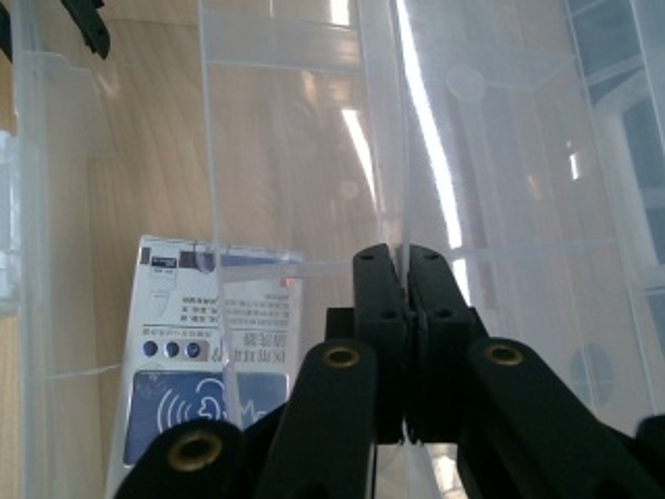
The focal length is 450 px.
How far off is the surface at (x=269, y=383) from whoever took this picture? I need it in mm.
239 mm
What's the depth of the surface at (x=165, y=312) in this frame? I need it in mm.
233 mm
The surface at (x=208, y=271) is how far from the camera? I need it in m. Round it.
0.24 m
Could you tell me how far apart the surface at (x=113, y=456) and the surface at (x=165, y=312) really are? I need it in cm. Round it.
8 cm
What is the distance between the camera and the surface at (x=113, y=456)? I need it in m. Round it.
0.24 m
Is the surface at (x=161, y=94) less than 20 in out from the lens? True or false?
true
